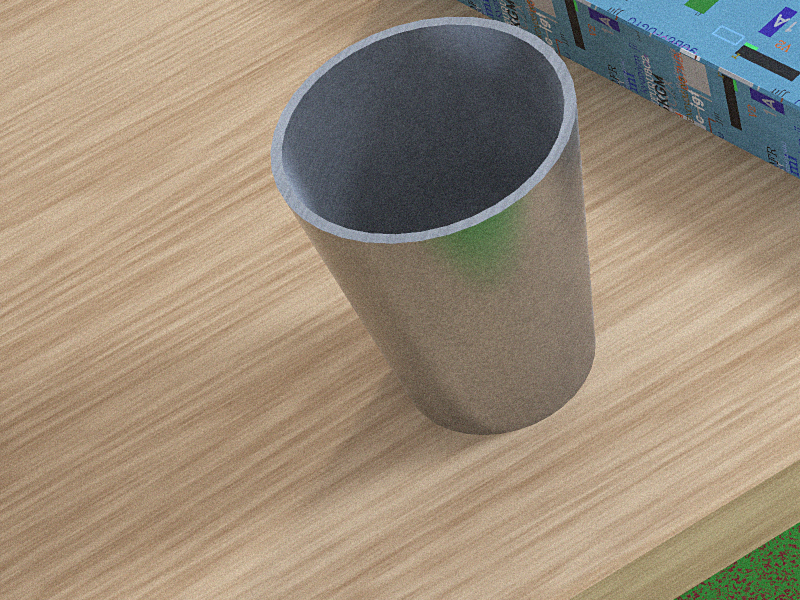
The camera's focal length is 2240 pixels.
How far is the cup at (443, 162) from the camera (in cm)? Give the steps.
Physical size ≈ 11.3 cm
Endpoints: (365, 38), (583, 383)
Apparent size = sqrt((583 - 365)^2 + (383 - 38)^2) = 408 px
Distance = focal length * physical size / apparent size = 2240 * 11.3 / 408 = 62.0 cm
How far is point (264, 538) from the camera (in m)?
0.613
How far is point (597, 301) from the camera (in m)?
0.640
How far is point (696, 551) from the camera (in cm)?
59.3
